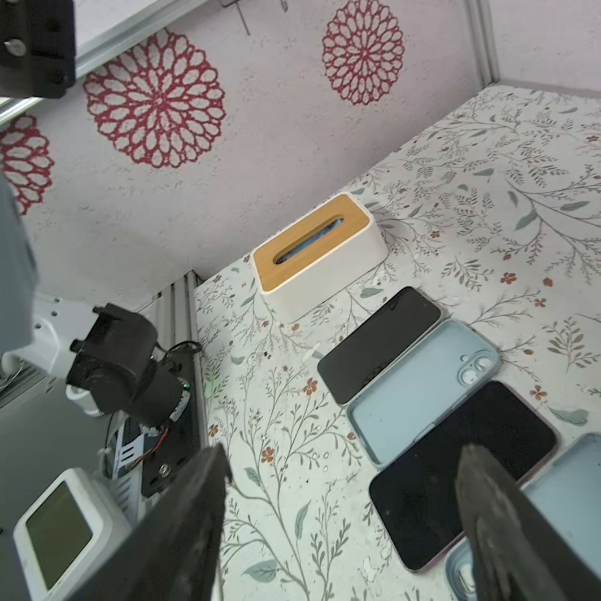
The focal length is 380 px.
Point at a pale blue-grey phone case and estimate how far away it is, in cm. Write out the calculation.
Pixel: (440, 371)
Edges: (360, 439), (480, 336)
Span in pixels = √((480 − 360)² + (439 − 336)²) = 158 px
Real span ≈ 15.3 cm
Depth = focal length × real span ÷ span in pixels = 380 × 15.3 ÷ 158 = 36.8 cm
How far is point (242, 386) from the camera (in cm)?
48.4
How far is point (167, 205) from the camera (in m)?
0.707
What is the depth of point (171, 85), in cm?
63.0
